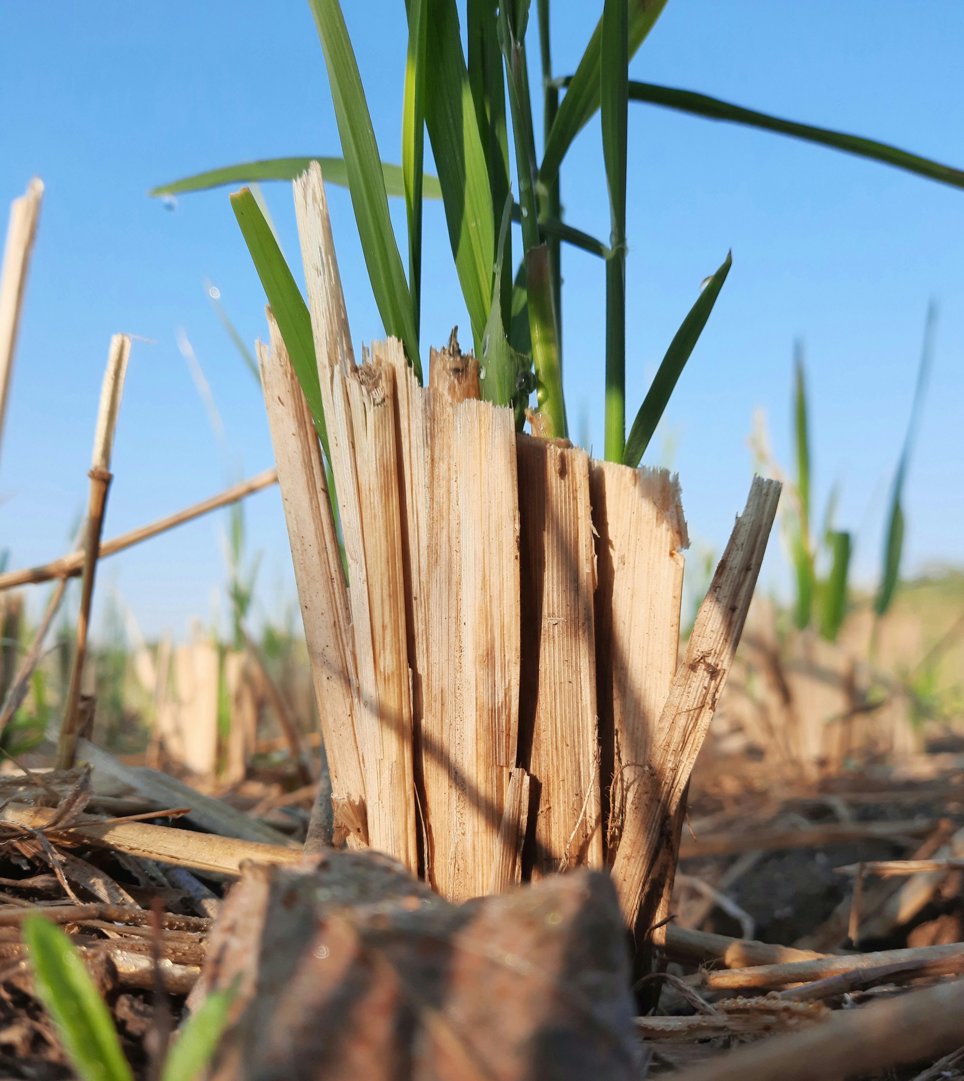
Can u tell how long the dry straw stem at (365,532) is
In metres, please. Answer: About 0.085 m
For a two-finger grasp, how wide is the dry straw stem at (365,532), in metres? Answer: About 0.006 m
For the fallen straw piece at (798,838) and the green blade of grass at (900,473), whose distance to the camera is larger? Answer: The green blade of grass
